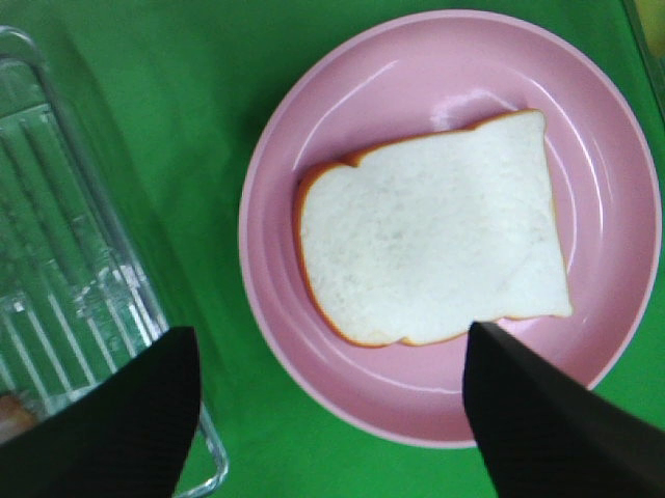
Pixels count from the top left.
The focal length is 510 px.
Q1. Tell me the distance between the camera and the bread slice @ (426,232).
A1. Close to 0.243 metres.

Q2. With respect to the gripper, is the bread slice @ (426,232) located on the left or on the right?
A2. From what I can see, right.

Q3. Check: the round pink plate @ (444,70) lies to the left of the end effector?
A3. nope

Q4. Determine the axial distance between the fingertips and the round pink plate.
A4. That'd be 0.162 metres.

